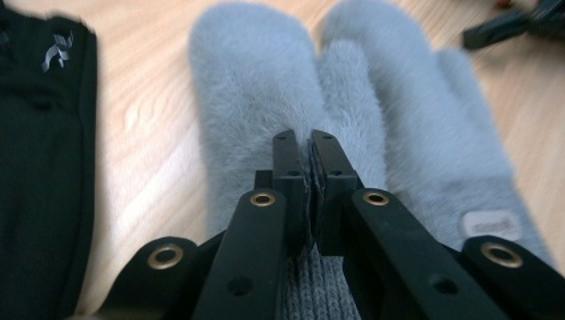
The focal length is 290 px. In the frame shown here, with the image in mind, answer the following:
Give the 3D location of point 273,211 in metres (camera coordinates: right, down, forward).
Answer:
(-0.002, 0.012, 0.070)

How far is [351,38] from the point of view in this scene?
18.8 centimetres

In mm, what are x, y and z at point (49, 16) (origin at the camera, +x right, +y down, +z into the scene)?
(-142, -88, 176)

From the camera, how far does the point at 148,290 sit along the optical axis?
0.164ft

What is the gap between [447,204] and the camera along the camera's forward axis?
0.445 ft

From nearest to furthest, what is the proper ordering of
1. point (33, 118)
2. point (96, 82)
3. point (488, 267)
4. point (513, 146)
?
point (488, 267)
point (33, 118)
point (96, 82)
point (513, 146)

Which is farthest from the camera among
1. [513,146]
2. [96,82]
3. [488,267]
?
[513,146]

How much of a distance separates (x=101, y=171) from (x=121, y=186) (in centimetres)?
1.4

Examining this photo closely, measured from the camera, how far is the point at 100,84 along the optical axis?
179mm

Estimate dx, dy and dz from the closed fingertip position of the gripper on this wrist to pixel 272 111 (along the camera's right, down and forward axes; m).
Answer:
(-0.015, -0.025, 0.025)

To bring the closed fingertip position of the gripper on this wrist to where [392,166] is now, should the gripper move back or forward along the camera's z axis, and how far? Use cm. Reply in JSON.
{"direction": "forward", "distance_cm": 3.9}

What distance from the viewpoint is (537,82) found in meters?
0.260

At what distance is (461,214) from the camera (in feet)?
0.437

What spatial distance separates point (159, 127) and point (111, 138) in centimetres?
2.7

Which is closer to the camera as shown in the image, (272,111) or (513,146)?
(272,111)

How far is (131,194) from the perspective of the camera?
0.510ft

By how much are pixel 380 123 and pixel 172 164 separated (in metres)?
0.120

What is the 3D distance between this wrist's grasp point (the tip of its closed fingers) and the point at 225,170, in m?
0.040

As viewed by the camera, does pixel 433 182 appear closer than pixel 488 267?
No

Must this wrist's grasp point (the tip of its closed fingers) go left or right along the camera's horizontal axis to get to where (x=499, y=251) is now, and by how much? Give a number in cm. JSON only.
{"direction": "right", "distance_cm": 3.4}

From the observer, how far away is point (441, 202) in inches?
5.37

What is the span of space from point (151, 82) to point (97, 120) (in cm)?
4.0

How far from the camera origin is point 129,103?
177mm

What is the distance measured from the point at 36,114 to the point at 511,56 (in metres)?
0.372

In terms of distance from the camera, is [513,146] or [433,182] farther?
[513,146]

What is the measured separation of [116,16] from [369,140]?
0.636ft

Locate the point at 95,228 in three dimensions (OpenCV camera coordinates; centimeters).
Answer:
(-9.5, 3.5, 14.6)
